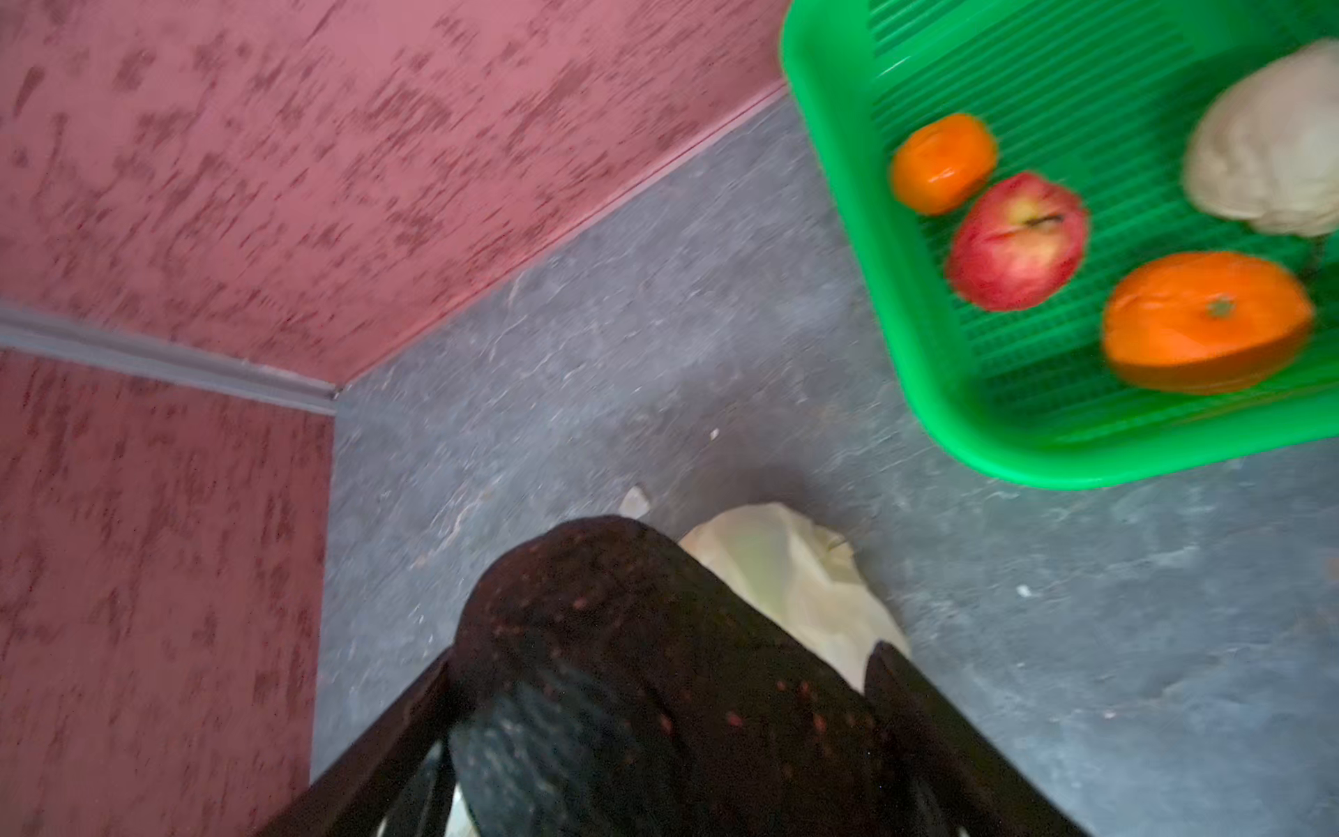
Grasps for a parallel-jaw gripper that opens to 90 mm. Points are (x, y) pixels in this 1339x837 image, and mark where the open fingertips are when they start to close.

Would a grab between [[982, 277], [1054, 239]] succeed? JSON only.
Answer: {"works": false, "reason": "too_narrow"}

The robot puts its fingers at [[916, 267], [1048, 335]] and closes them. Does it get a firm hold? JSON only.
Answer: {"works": false, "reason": "slips"}

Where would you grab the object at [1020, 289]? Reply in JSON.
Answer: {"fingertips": [[931, 254], [1105, 257]]}

